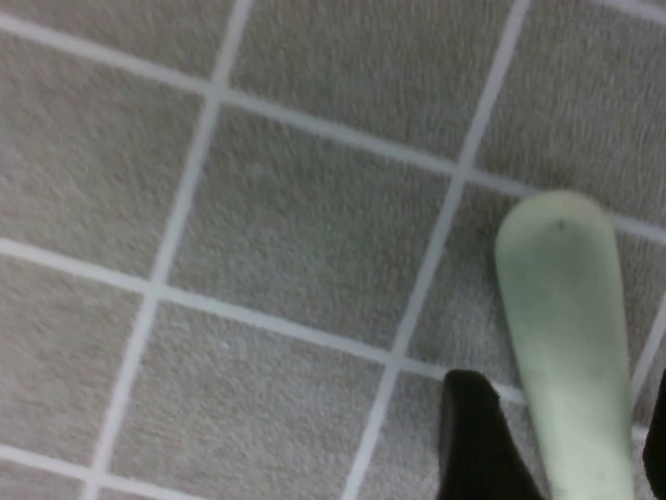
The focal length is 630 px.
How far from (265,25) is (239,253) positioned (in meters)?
0.05

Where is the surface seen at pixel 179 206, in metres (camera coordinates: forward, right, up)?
(0.129, -0.031, 0.011)

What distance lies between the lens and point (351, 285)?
133 millimetres

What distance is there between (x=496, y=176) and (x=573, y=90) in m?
0.02

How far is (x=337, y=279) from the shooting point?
133 millimetres

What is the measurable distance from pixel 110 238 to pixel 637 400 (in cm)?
12.0

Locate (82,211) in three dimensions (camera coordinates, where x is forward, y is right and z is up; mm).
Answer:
(127, -50, 9)

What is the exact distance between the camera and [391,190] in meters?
0.13

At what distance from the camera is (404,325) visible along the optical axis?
0.444ft

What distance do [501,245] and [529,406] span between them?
0.03 metres

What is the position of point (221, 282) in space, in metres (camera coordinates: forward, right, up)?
(0.131, -0.023, -0.005)

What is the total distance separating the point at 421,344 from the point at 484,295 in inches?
0.68

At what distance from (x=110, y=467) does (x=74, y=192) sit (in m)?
0.06

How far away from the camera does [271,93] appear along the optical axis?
12.8 centimetres

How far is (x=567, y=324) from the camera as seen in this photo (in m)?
0.12

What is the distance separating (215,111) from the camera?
0.419 ft

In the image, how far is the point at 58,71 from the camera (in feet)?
0.41

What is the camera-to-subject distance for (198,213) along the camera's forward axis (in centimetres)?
12.9
